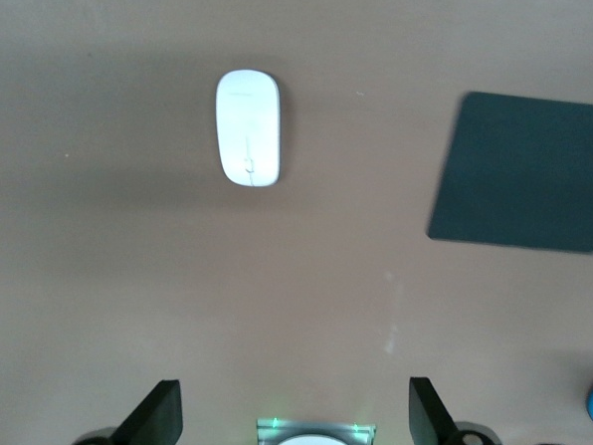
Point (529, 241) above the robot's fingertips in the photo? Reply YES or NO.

YES.

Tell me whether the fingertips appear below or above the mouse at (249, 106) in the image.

Below.

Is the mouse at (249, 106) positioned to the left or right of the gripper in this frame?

Left.

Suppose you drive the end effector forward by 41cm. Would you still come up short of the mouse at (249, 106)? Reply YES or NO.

NO.

